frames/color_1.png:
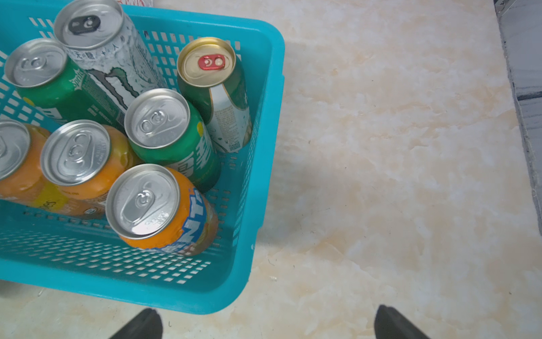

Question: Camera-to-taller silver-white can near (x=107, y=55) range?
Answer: ~17.8 cm

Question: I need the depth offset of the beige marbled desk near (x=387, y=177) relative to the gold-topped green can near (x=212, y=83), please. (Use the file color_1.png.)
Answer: ~9.0 cm

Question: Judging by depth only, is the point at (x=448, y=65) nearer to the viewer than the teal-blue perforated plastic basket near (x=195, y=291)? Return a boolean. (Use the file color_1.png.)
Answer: False

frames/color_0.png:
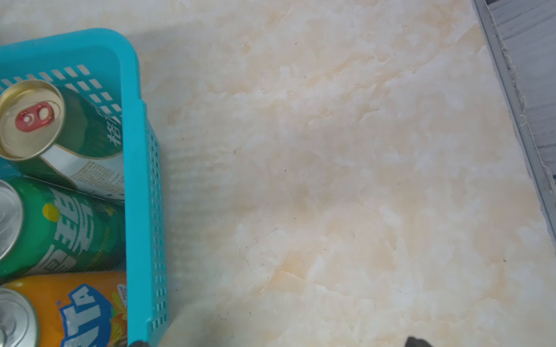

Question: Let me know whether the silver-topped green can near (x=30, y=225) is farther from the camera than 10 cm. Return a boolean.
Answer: True

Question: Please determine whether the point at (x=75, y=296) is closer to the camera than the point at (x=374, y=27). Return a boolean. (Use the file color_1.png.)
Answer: True

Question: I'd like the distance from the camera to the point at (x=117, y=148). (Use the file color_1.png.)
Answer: ~18.2 cm

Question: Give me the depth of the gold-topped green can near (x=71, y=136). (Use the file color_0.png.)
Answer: ~17.7 cm

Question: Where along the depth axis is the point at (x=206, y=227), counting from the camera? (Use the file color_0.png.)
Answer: ~26.5 cm

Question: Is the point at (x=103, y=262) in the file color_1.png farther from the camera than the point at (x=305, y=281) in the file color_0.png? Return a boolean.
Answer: False

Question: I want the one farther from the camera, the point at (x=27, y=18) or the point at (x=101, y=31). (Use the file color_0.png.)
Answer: The point at (x=27, y=18)

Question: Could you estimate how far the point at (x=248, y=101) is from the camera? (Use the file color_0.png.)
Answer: ~29.8 cm

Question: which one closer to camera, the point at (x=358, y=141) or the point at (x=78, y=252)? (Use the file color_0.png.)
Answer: The point at (x=78, y=252)

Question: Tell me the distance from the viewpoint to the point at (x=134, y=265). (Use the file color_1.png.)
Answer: ~19.3 cm

